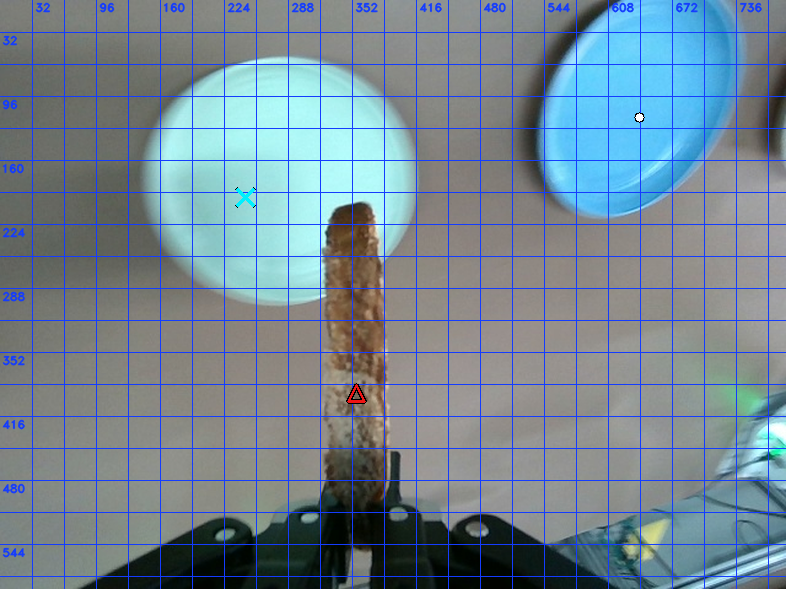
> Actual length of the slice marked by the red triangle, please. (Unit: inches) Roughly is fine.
4 in
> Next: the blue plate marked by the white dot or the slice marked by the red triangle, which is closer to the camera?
the slice
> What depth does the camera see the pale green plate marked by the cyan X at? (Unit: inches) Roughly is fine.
15 in
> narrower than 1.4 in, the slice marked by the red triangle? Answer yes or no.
yes
